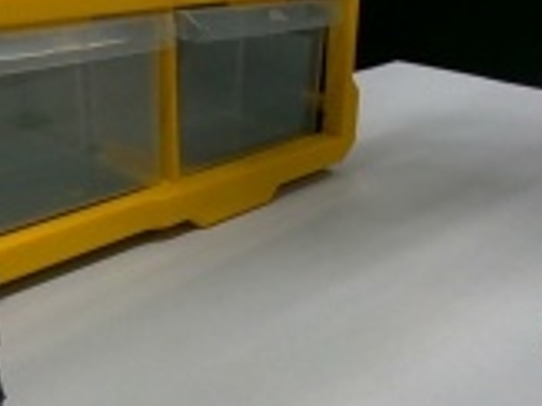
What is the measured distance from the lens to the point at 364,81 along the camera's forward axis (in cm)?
67.1

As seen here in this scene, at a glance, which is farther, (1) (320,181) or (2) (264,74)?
(1) (320,181)

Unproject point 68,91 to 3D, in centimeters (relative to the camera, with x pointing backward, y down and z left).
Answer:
(-30.4, -4.6, 8.4)

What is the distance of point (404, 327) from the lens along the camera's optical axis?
289mm

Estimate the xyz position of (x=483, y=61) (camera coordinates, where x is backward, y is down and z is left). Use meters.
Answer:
(-0.760, -0.146, -0.221)

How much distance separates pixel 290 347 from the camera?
27.3 centimetres

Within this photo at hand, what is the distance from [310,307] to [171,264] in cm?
7.2

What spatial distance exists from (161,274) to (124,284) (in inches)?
0.70

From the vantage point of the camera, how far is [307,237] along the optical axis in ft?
1.190

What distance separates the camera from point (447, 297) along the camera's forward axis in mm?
311

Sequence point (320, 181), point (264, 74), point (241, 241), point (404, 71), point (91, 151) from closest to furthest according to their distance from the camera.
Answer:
point (91, 151) → point (241, 241) → point (264, 74) → point (320, 181) → point (404, 71)

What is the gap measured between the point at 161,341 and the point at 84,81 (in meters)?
0.115

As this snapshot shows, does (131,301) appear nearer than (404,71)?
Yes

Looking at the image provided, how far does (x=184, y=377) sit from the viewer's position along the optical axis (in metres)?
0.254

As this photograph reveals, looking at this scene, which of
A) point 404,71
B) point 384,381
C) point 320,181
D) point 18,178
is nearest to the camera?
point 384,381

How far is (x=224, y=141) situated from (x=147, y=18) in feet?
0.283

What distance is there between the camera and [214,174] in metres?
0.371

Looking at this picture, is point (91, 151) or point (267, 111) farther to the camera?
point (267, 111)

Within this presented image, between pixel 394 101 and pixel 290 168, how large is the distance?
0.233m

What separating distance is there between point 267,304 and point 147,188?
0.297 feet

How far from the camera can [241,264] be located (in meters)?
0.335

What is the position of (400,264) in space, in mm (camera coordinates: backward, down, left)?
(-340, 29, -61)

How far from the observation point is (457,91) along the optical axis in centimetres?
64.7
